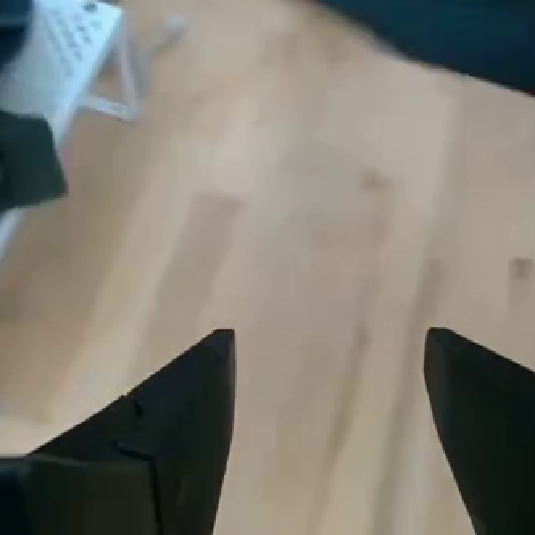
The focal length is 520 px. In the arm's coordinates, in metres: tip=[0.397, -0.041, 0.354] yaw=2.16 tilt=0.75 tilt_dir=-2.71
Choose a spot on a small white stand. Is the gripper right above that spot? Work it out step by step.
Small white stand: pixel (58, 57)
Spot straight below the gripper: (231, 440)
Offset right in the picture ≈ -0.149 m
Offset up in the picture ≈ 0.264 m
Picture right, in the arm's axes = (cos(yaw), sin(yaw)) = (cos(2.16), sin(2.16)) = (-0.556, 0.831)
Picture up, in the arm's axes = (-sin(yaw), cos(yaw)) = (-0.831, -0.556)
Move = offset right * picture right + offset up * picture up = -0.149 * (-0.556, 0.831) + 0.264 * (-0.831, -0.556) = (-0.137, -0.271) m
Target = tip + move = (0.397, -0.041) + (-0.137, -0.271) = (0.260, -0.312) m
Distance to move = sqrt((-0.137)^2 + (-0.271)^2) = 0.304 m
Lined up (within 0.02 m)? 0.304 >= 0.02, so no
